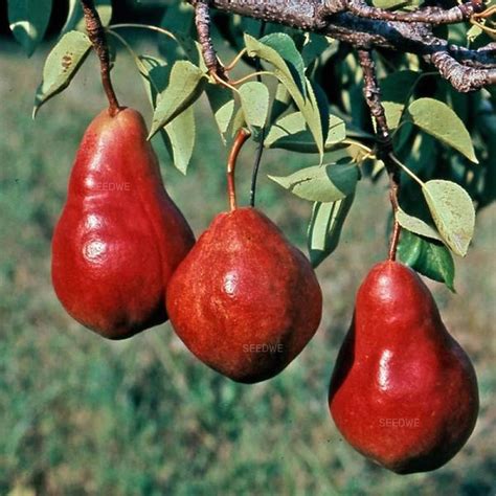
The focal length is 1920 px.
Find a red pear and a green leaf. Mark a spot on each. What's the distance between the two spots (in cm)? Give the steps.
Red pear: pixel (117, 230), depth ≈ 88.0 cm
Green leaf: pixel (295, 89), depth ≈ 82.6 cm
Offset across the image ≈ 10.0 cm
Depth offset = 88.0 - 82.6 = 5.4 cm
Distance = √(offset across the image² + depth offset²) = √(10.0² + 5.4²) = 11.4 cm
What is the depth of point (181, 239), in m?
0.896
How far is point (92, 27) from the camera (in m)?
0.907
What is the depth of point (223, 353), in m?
0.848
